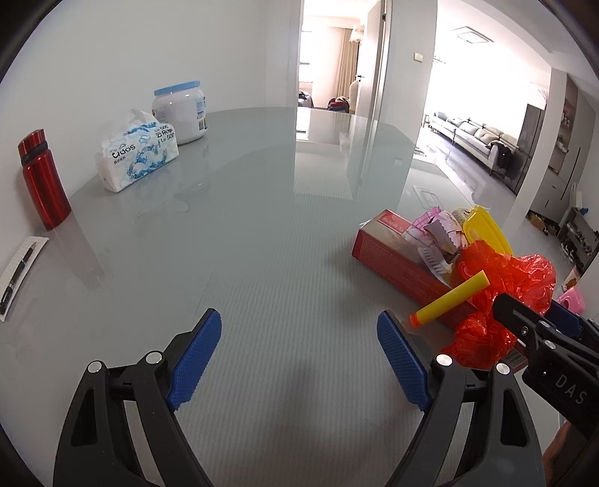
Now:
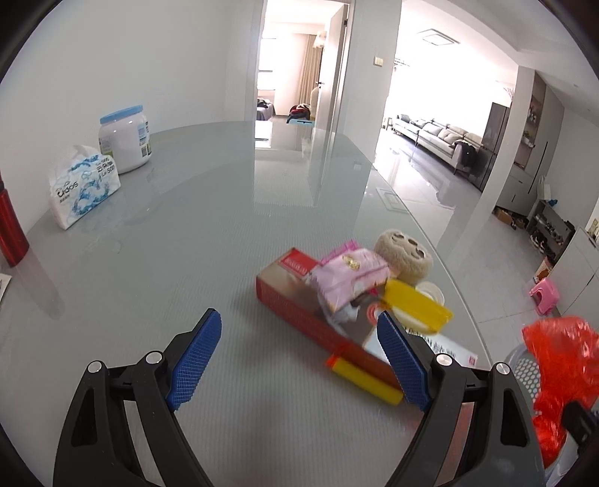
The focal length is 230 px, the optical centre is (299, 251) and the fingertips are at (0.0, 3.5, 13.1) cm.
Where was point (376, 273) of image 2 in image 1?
[461, 236]
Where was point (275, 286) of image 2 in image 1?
[379, 238]
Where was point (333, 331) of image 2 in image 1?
[435, 282]
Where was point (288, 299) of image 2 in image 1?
[393, 250]
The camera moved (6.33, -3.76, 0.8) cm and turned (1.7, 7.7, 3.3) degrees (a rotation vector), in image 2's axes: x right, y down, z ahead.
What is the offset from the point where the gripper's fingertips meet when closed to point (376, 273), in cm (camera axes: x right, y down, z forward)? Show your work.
In image 1: (461, 236)
Lens distortion: too large to triangulate
Depth ≈ 16.1 cm
Right of the camera ≈ 5.6 cm
Down from the camera ≈ 1.6 cm
Offset = (right, down, depth) − fingertips = (5.6, 1.6, 16.1) − (0.0, 3.5, 13.1) = (5.6, -1.9, 3.0) cm
If I closed now, would that point be between the fingertips? no
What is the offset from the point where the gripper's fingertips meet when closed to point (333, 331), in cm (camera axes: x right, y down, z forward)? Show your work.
In image 1: (435, 282)
Lens distortion: too large to triangulate
Depth ≈ 16.6 cm
Right of the camera ≈ 2.5 cm
Down from the camera ≈ 6.0 cm
Offset = (right, down, depth) − fingertips = (2.5, 6.0, 16.6) − (0.0, 3.5, 13.1) = (2.5, 2.5, 3.5) cm
If I closed now, would that point be between the fingertips? no
